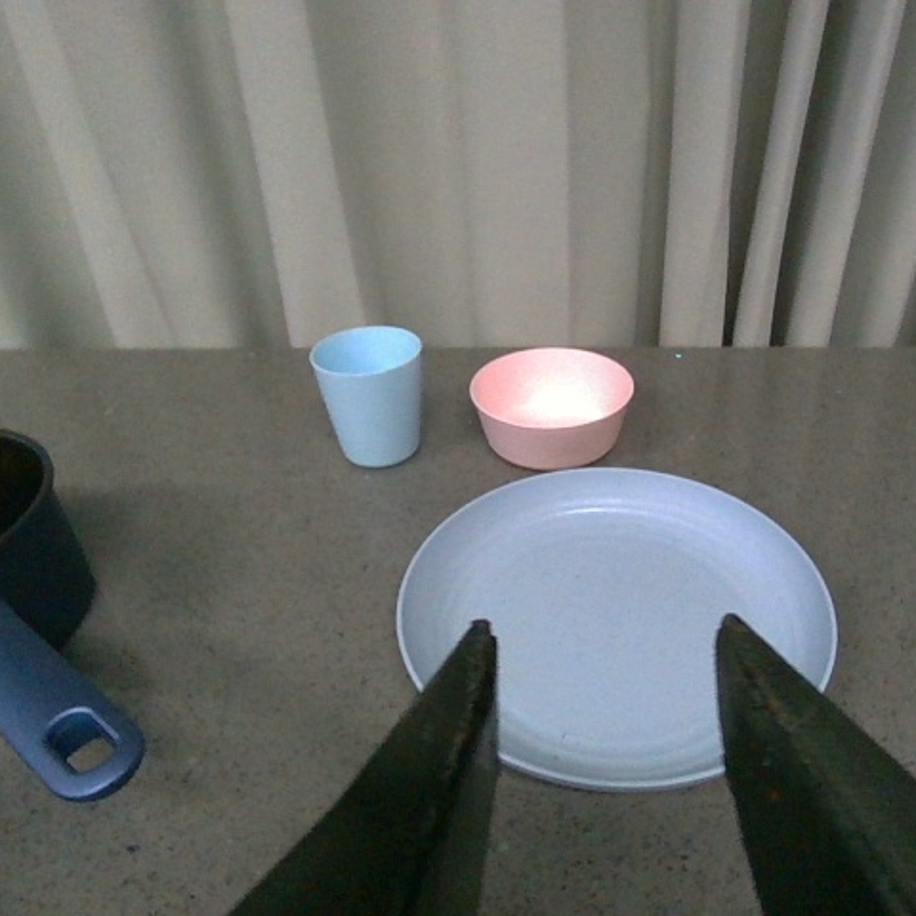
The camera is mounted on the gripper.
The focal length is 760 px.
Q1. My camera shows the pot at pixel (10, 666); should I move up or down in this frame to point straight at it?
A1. Down

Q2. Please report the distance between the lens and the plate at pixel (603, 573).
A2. 442 mm

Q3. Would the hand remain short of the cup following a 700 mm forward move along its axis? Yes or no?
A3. No

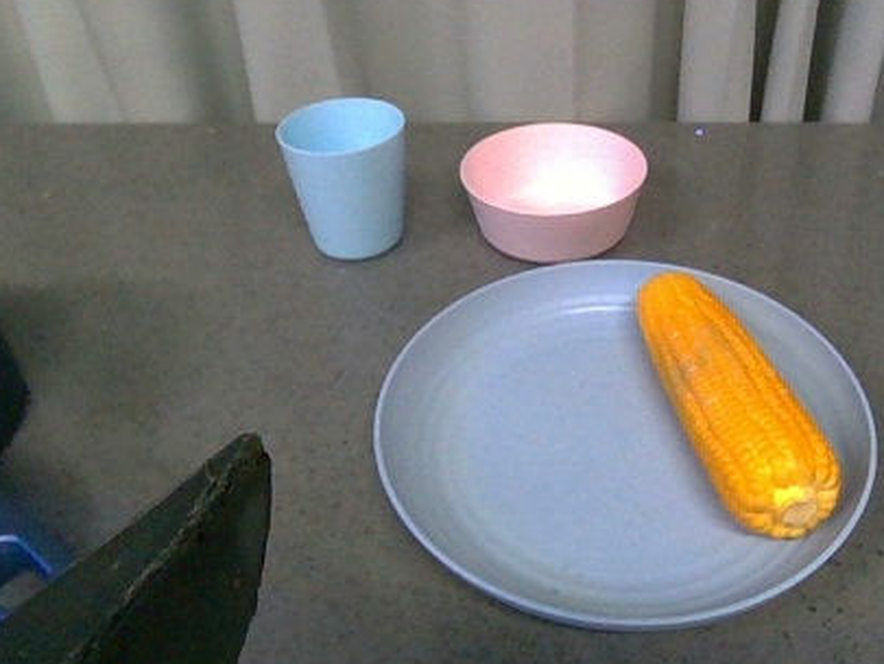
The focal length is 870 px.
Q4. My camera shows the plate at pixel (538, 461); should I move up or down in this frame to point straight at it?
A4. Down

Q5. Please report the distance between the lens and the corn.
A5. 345 mm

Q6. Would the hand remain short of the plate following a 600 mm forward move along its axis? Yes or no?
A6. No

